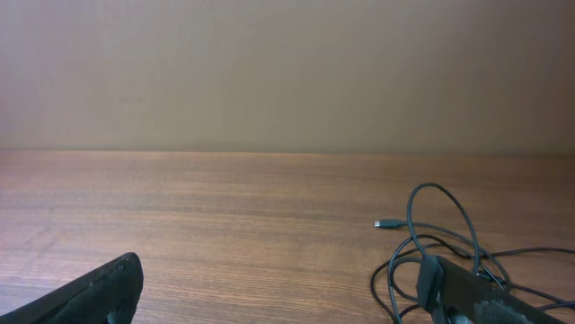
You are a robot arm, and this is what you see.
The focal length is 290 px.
How much distance separates the camera from the point at column 561, row 136? Round it.
0.58 m
How much distance separates the camera from the point at column 98, row 244? Round it.
0.39 m
How much distance separates the camera from the point at column 56, row 191? Round it.
0.53 m
How much distance separates the camera from the point at column 101, row 205? Round it.
0.48 m
How much distance separates the camera from the point at column 105, row 64? Round it.
0.62 m
